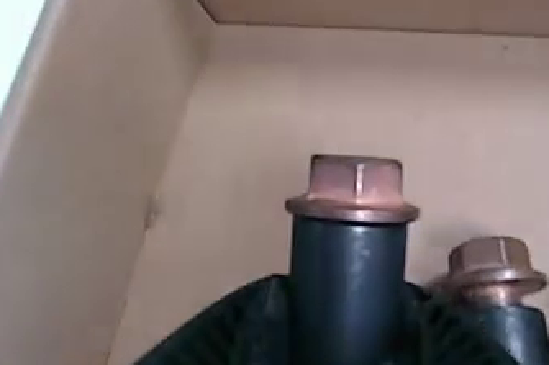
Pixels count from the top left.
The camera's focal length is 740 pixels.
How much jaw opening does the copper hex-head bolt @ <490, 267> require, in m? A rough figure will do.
0.02

